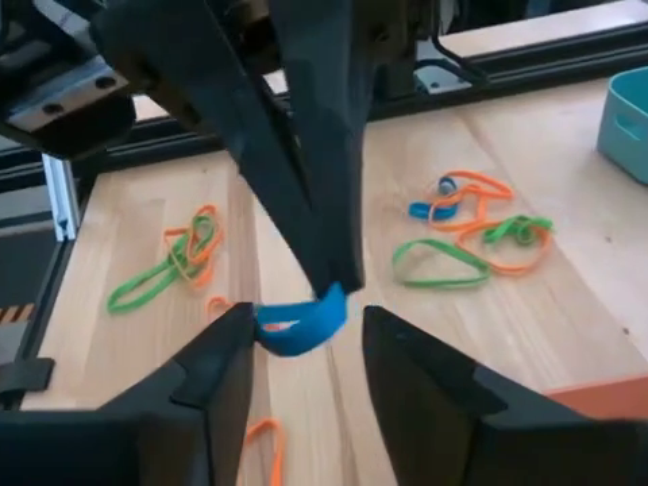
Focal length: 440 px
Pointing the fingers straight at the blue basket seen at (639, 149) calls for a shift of 28.9 cm to the right and 0.5 cm up.
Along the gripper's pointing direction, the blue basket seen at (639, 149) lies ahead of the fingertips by 26.2 cm.
